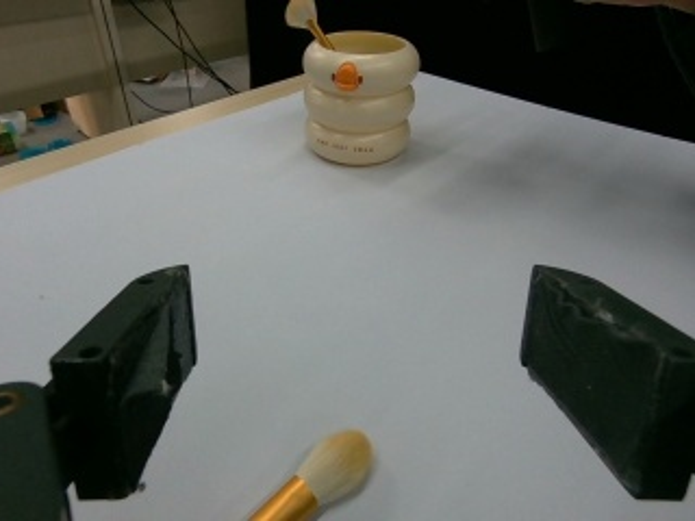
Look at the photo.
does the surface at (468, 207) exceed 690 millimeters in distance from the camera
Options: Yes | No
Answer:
No
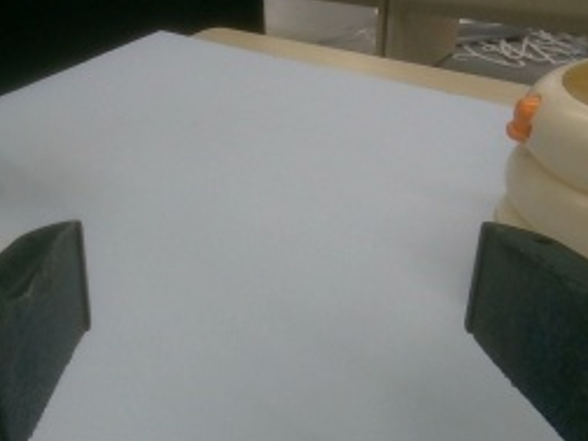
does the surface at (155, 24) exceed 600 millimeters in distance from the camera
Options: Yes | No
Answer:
Yes
